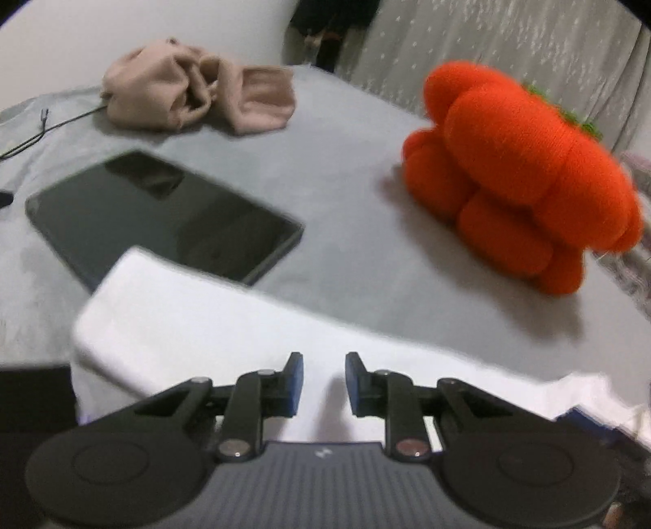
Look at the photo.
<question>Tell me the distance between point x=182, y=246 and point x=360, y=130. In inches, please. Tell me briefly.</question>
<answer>21.0 inches or so.</answer>
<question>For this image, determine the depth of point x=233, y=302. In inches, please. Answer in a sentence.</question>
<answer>That's 7.3 inches.</answer>
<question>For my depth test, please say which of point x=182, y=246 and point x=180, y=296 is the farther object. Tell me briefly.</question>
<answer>point x=182, y=246</answer>
